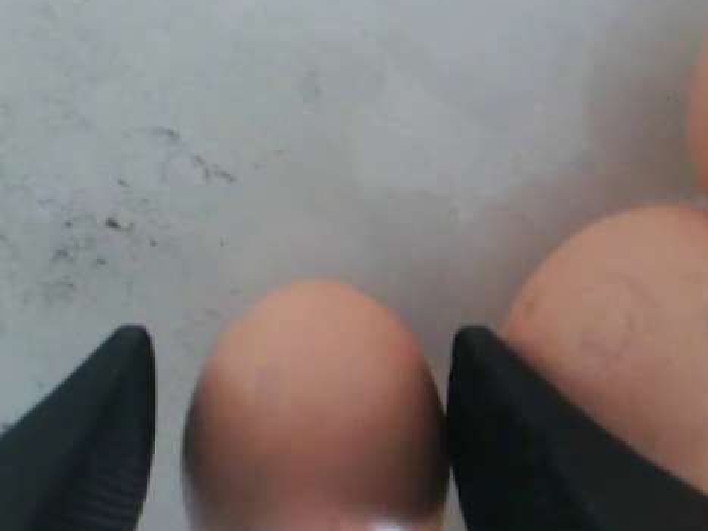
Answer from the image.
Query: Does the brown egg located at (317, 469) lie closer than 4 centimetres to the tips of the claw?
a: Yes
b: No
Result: a
